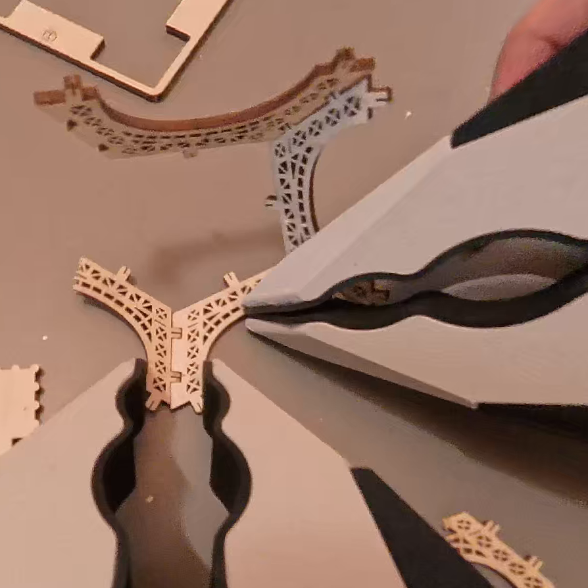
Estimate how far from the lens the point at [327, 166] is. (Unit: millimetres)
About 194 millimetres.
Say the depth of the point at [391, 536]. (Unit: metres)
Depth: 0.081 metres.
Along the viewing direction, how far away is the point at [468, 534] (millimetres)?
Roughly 146 millimetres from the viewpoint.
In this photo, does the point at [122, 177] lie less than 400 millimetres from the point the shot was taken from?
Yes
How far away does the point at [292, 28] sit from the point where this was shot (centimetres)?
About 21.8 centimetres from the camera.
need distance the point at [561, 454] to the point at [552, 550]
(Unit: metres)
That's roughly 0.027 metres.
